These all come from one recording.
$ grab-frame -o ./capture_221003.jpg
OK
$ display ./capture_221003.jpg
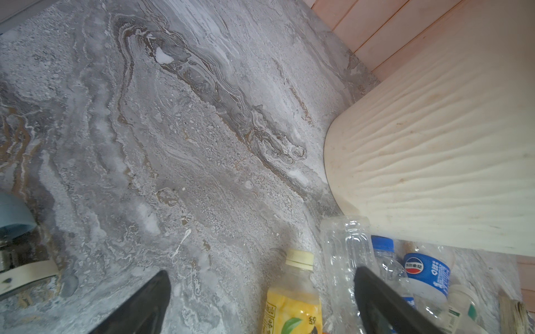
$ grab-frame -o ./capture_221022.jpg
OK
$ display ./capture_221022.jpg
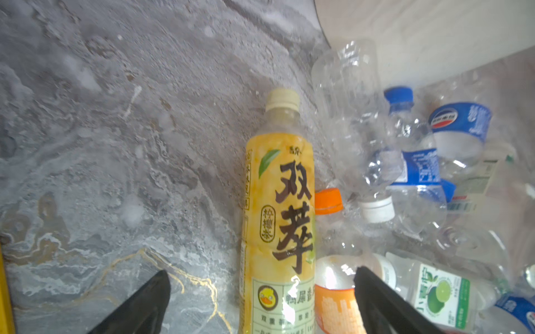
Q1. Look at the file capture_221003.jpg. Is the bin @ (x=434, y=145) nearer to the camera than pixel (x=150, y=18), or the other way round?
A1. Looks like the bin @ (x=434, y=145).

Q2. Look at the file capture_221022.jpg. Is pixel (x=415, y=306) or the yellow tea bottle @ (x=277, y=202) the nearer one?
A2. I'd say the yellow tea bottle @ (x=277, y=202).

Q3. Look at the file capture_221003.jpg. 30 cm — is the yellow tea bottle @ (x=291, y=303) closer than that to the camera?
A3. Yes.

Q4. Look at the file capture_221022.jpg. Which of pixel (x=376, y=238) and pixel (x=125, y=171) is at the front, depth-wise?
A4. Pretty sure it's pixel (x=125, y=171).

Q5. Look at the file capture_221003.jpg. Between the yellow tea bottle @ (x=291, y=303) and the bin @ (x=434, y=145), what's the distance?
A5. It's about 18.9 cm.

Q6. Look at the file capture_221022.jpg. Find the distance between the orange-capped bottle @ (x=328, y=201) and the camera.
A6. Roughly 16.6 cm.

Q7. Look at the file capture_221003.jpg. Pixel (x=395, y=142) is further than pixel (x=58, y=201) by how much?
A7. Approximately 3.8 cm.

